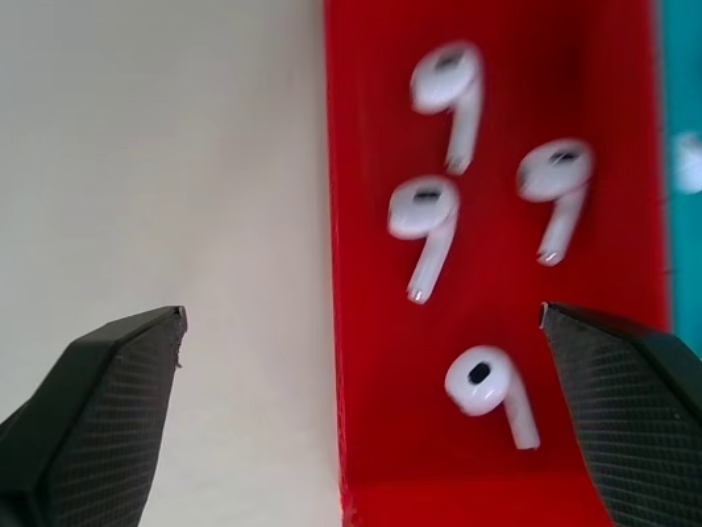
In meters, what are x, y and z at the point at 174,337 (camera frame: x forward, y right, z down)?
(0.092, -0.032, 0.013)

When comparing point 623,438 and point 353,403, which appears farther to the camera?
point 353,403

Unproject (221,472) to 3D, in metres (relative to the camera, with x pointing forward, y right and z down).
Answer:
(0.155, -0.039, 0.063)

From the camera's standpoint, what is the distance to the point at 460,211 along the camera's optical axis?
171mm

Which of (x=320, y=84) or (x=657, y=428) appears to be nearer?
(x=657, y=428)

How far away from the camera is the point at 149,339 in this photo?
0.081 m

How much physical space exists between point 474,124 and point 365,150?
0.115ft

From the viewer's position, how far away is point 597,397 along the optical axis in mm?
84

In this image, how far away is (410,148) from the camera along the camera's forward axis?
0.170m

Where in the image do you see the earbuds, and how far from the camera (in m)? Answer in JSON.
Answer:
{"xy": [453, 88], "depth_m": 0.157}

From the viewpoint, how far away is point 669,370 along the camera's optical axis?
67mm

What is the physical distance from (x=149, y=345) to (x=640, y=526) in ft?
0.251

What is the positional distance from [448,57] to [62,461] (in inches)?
5.67

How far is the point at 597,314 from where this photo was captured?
86mm

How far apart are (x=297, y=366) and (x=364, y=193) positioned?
0.059 m

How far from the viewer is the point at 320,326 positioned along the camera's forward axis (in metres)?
0.164

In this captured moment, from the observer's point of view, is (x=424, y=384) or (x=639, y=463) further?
(x=424, y=384)

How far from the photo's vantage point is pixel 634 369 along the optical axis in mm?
72
